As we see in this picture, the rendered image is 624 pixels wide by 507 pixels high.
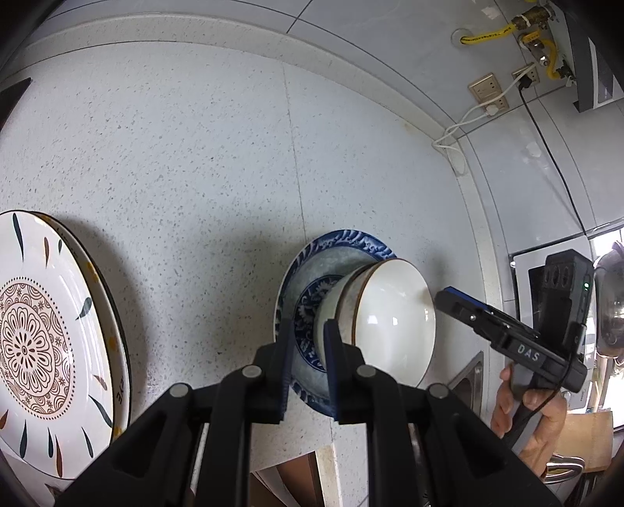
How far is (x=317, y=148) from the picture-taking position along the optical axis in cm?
28.0

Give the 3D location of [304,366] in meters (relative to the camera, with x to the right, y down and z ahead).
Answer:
(-0.004, 0.088, 0.188)

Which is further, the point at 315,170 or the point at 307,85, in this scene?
the point at 307,85

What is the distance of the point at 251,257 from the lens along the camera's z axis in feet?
0.68

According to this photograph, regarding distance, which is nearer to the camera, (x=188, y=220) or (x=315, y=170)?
(x=188, y=220)

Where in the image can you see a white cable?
[475, 119]

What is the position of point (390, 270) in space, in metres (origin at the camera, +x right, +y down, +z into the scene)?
(0.068, 0.007, 0.191)

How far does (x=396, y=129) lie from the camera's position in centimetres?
41.6

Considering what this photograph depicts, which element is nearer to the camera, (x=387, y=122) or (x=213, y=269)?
(x=213, y=269)

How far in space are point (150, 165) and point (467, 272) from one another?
59.5 centimetres

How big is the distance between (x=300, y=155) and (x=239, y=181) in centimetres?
8.8

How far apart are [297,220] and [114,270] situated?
0.588 ft

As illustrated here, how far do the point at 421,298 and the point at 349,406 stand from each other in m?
0.16

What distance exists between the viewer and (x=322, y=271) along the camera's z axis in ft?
0.71

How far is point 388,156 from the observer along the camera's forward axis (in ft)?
1.21

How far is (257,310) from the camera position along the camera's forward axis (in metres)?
0.20

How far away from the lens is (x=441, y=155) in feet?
1.74

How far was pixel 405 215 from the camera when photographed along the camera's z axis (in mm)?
354
